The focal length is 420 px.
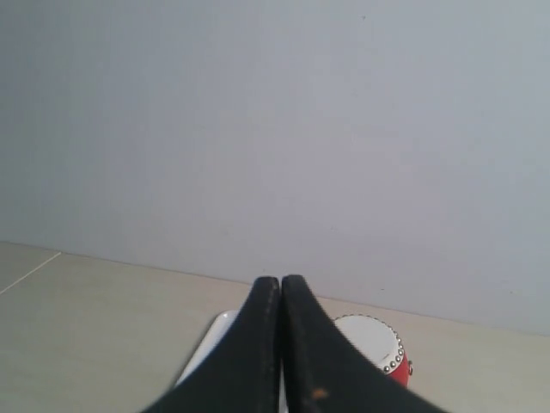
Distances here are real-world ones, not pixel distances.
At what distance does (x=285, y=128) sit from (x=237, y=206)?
0.648ft

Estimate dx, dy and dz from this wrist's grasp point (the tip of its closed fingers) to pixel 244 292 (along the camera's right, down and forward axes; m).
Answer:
(-0.063, 0.181, 0.767)

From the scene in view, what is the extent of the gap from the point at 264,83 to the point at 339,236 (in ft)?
1.003

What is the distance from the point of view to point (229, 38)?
2.244ft

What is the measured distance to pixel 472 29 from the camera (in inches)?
22.26

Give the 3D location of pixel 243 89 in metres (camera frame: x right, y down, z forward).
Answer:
(-0.051, -0.168, 0.716)

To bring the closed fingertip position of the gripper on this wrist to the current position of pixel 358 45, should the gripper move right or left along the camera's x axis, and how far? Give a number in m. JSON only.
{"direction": "right", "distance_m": 0.123}

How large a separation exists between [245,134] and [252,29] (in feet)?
0.577

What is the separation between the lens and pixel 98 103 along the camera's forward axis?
836 millimetres

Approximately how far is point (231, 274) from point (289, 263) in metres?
0.142

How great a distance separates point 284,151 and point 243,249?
24.4 centimetres

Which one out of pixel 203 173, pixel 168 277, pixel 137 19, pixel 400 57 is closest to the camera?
pixel 400 57

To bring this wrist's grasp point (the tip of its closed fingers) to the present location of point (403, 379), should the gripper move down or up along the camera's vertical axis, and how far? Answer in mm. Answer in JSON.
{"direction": "down", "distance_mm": 231}

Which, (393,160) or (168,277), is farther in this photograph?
(168,277)

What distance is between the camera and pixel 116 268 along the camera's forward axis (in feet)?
3.302

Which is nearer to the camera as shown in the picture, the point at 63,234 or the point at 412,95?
the point at 412,95

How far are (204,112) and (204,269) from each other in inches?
14.29

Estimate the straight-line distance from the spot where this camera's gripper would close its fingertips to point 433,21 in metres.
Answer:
0.567

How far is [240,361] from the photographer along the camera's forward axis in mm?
76

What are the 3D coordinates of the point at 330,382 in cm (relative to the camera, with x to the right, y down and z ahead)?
(0.9, 3.1, 6.9)

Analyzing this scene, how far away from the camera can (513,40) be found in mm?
555

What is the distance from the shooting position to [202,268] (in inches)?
36.94

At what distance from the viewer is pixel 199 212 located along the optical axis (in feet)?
2.852

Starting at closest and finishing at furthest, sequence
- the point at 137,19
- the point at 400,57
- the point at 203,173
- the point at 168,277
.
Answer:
the point at 400,57 < the point at 137,19 < the point at 203,173 < the point at 168,277

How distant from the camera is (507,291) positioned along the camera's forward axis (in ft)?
2.342

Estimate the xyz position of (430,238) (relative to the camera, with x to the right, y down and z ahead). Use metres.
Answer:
(0.266, 0.083, 0.721)

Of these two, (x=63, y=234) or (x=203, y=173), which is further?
(x=63, y=234)
